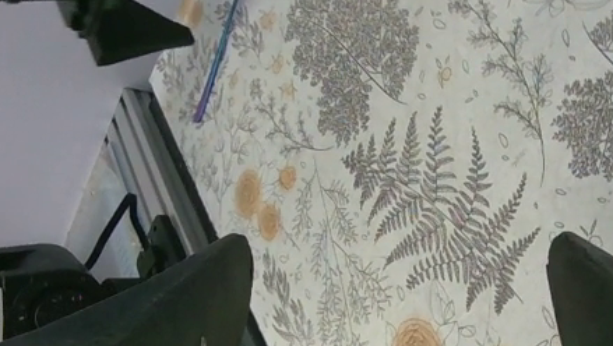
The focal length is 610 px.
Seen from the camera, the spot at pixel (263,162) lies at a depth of 48.6cm.
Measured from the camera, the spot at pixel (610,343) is 9.8cm away.
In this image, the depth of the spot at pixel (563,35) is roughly 27.8cm.
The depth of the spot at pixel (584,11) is 27.0cm.
